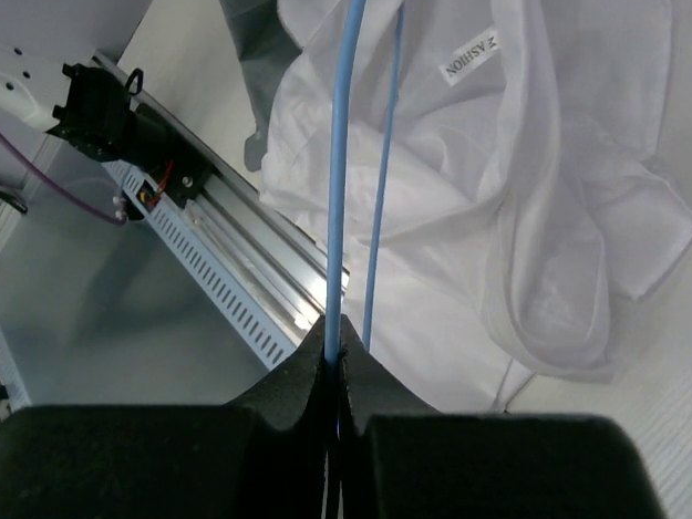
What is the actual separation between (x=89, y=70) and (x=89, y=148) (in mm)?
82

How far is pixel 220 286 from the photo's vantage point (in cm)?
49.1

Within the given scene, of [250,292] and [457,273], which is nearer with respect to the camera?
[457,273]

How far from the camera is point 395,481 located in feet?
0.103

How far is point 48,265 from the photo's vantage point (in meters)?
0.680

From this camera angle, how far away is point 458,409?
33.7 centimetres

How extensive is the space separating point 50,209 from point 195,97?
1.117 ft

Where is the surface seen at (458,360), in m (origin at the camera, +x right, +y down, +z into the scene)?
(0.090, 0.080, 0.344)

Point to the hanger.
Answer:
[338,159]

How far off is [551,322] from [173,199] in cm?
46.2

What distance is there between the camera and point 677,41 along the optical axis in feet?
1.024

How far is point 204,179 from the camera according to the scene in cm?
53.3

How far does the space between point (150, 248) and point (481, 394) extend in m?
0.444

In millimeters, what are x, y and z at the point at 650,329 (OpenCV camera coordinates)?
(208, 48, 294)

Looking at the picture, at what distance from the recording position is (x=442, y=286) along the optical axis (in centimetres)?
35.5

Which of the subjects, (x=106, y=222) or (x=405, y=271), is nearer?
(x=405, y=271)

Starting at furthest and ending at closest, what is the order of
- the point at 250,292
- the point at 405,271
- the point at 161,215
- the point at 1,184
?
the point at 1,184
the point at 161,215
the point at 250,292
the point at 405,271

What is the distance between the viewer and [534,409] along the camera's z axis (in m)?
0.321
